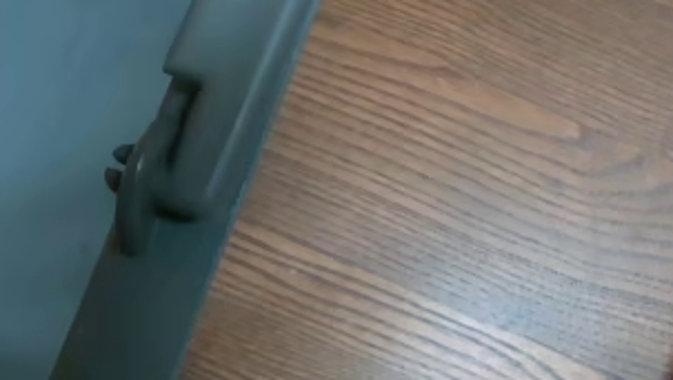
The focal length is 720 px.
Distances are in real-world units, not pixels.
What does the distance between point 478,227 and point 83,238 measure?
198 millimetres

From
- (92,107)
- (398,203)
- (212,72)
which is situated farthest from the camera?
(398,203)

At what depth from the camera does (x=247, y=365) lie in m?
0.371

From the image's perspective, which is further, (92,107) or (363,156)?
(363,156)

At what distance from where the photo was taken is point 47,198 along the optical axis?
35.5 centimetres

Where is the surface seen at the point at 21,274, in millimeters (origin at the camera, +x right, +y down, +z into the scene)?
(-145, 39, 348)

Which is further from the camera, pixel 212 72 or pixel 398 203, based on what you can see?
pixel 398 203

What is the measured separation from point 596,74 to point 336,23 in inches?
5.88

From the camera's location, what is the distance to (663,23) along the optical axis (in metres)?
0.406

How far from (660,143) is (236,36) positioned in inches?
12.05

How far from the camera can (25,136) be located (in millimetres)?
359

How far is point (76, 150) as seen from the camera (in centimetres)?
35.9

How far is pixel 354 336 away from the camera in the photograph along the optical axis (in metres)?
0.374

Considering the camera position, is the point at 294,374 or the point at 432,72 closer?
the point at 294,374

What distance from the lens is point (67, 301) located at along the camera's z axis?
0.347 metres

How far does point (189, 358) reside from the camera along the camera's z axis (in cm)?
37.0

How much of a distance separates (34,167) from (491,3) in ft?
0.835

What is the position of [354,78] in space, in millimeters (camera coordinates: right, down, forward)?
(11, -60, 396)

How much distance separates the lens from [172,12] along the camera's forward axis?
0.370 m

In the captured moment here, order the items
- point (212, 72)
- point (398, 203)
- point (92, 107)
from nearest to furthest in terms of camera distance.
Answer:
point (212, 72) < point (92, 107) < point (398, 203)

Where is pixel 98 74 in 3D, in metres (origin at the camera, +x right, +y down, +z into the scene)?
(-0.114, -0.056, 0.365)

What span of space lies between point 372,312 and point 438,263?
0.044 metres

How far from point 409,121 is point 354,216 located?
0.199 feet
